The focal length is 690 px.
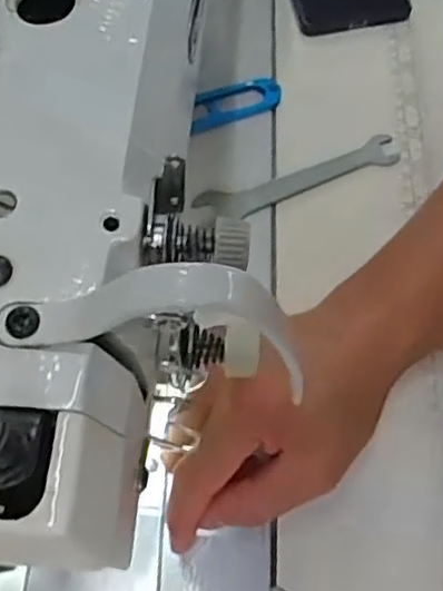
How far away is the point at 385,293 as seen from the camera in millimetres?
346

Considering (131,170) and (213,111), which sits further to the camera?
(213,111)

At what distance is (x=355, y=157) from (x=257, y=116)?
0.068 m

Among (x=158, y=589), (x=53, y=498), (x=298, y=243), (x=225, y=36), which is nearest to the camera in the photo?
(x=53, y=498)

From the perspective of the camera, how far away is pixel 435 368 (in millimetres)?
379

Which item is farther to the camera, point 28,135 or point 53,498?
point 28,135

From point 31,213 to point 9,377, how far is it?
42 mm

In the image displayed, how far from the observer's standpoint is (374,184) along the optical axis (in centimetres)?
42.6

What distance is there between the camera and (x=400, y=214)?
1.381 feet

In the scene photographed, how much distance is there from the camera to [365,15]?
469 mm

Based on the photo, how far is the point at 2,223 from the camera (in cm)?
16.7

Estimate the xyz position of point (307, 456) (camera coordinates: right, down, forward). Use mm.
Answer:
(37, 70, 314)

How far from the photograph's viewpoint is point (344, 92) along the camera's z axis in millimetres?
517

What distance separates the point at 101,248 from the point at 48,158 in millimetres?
29

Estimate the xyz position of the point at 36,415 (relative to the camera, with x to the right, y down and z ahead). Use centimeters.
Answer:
(-4.0, 2.6, 15.1)

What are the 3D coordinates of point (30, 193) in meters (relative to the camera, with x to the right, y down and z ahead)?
(-0.048, -0.026, 0.171)

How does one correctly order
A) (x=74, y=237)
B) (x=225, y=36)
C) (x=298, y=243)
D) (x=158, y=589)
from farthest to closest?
(x=225, y=36) > (x=298, y=243) > (x=158, y=589) > (x=74, y=237)

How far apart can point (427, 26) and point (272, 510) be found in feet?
1.123

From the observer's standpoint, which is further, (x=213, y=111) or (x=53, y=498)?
(x=213, y=111)

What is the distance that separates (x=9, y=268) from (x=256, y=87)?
1.043 feet

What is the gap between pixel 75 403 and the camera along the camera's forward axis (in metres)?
0.152

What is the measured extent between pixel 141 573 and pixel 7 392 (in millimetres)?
219

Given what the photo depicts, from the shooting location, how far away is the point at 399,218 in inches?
16.54
